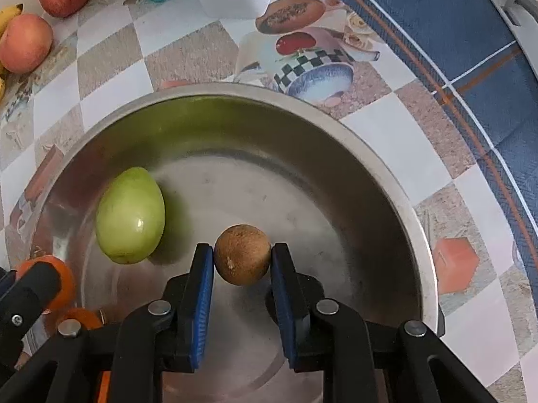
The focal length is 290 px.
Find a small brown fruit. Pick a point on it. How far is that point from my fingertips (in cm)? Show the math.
Where the fingertips would meet: at (240, 258), depth ~ 12.9 cm
Small brown fruit: at (242, 254), depth ~ 11.1 cm
Ahead = object depth - fingertip depth = 11.1 - 12.9 = -1.8 cm
Right of the fingertips ~ 0.0 cm
Down from the fingertips ~ -0.7 cm
Total distance = sqrt(ahead**2 + right**2 + down**2) = sqrt((-1.8)**2 + 0.0**2 + (-0.7)**2) = 1.9 cm
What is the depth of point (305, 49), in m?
0.172
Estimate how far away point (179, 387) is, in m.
0.135
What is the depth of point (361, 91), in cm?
15.4
